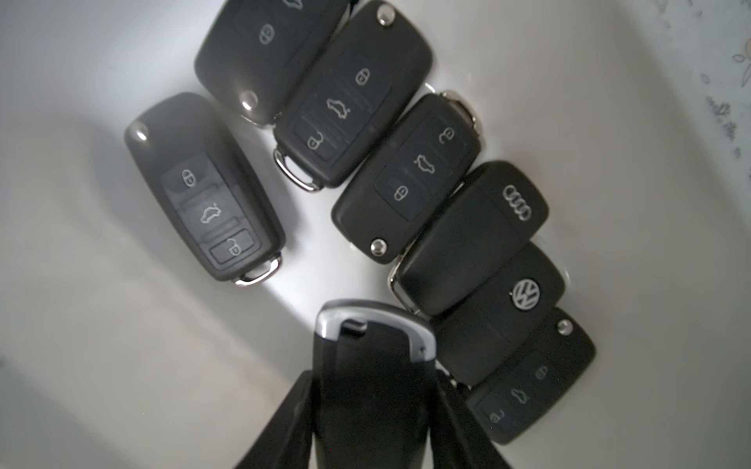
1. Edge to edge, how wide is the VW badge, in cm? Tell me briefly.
Close to 1.3 cm.
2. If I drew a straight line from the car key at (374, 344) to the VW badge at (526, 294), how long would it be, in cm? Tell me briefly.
That's roughly 7.1 cm.
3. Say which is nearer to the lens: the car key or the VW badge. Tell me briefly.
The car key.
